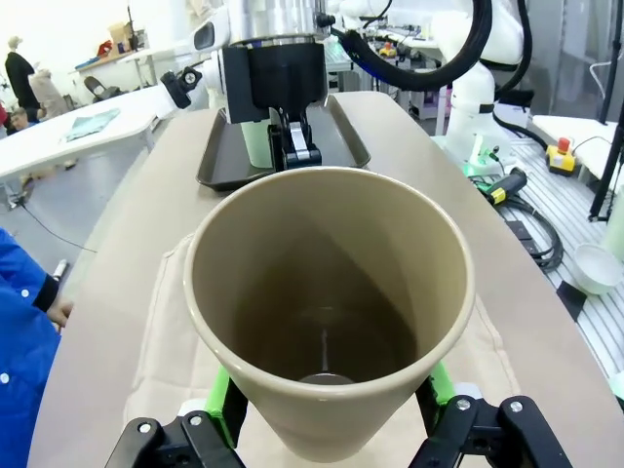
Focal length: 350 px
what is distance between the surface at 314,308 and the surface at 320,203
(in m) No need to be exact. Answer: 0.06 m
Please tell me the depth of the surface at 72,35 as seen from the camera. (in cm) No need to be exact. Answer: 349 cm
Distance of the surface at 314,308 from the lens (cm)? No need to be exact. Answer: 17 cm
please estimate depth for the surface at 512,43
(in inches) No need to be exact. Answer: 24 in
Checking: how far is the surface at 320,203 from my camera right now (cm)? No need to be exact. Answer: 13 cm
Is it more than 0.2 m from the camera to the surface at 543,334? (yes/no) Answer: yes
